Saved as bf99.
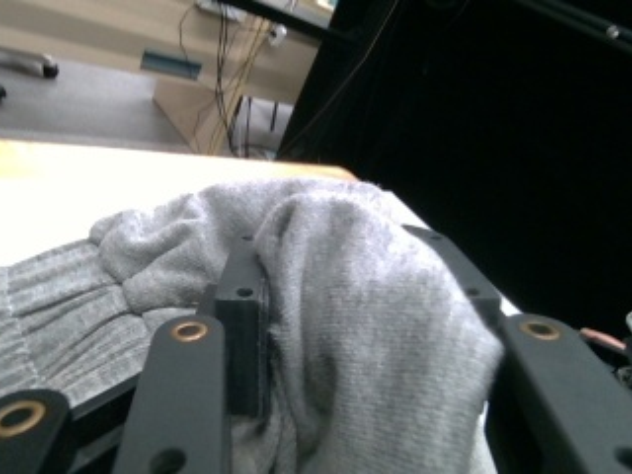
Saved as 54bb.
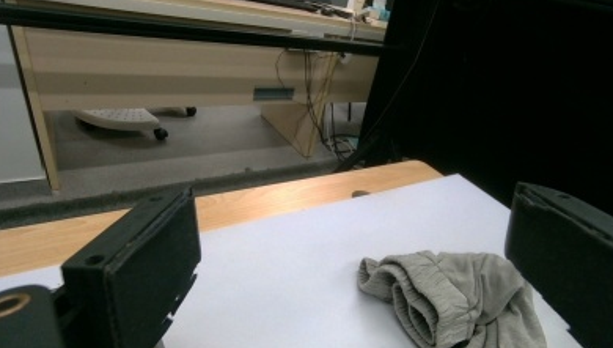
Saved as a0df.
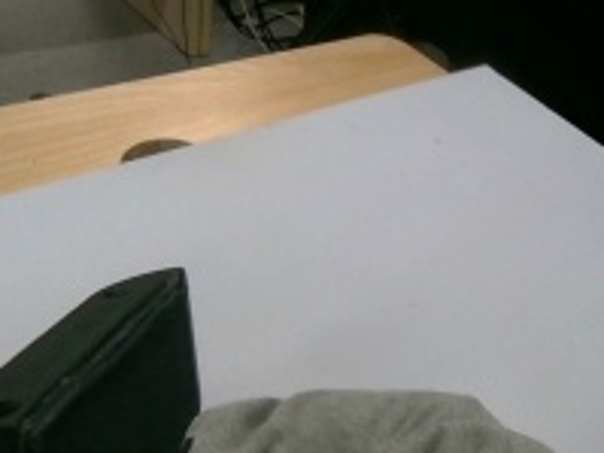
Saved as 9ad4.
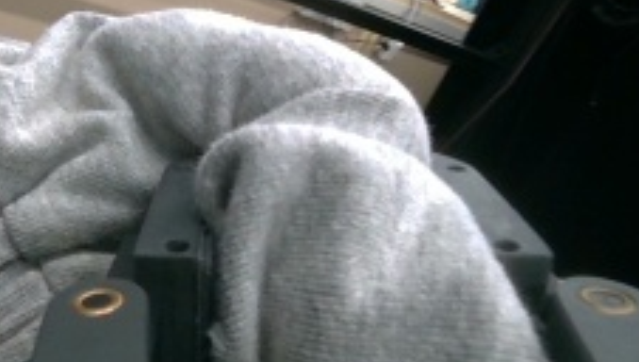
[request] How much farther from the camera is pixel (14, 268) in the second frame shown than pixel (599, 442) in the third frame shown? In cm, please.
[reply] 11.0
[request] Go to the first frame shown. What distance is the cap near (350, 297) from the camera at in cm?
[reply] 7.9
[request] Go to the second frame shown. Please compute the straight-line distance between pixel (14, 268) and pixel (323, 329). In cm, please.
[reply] 32.9
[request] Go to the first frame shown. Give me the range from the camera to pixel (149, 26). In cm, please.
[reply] 131.7
